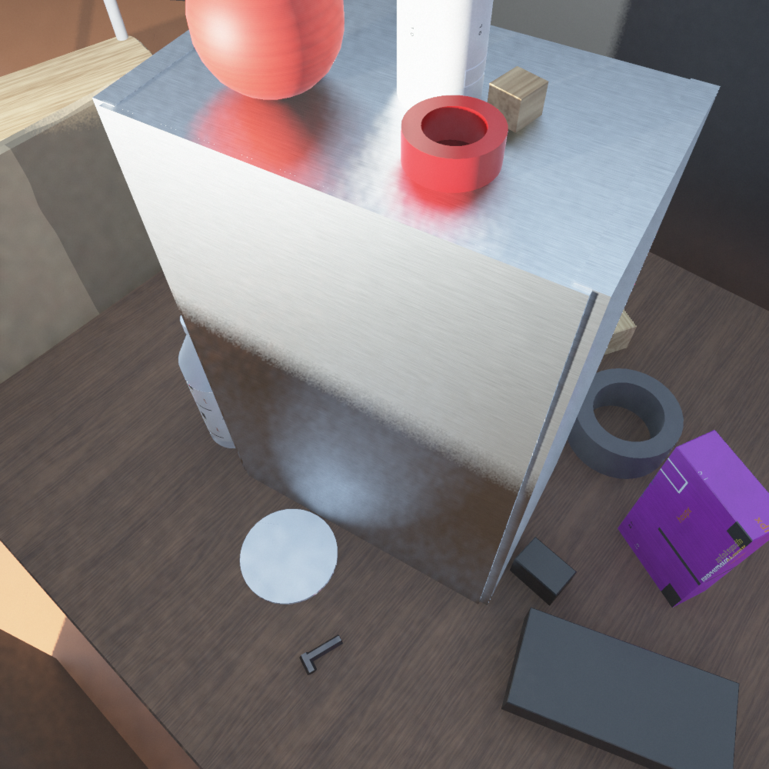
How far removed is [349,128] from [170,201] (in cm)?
12.3

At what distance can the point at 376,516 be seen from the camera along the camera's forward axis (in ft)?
2.006

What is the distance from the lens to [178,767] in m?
1.148

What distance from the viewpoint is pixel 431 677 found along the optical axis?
60.8 centimetres

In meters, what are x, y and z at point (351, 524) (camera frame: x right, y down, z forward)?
(-0.034, 0.141, 0.667)

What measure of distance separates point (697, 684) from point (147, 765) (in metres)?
0.987

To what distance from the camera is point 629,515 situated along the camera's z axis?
25.77 inches

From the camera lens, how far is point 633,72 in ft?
1.220

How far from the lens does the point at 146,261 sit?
896mm

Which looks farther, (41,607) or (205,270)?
(41,607)

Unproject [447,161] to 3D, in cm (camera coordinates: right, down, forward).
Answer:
(2.9, -10.2, 30.1)

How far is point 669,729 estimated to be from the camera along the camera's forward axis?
0.548m

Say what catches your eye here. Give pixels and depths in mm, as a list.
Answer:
- box (621,697): 563 mm
- hex key (318,653): 613 mm

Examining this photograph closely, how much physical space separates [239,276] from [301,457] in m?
0.227

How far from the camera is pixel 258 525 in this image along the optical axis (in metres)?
0.690

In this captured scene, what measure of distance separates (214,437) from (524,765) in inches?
17.55

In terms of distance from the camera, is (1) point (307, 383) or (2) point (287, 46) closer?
(2) point (287, 46)

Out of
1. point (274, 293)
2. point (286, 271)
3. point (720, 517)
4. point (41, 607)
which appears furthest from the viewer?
point (41, 607)
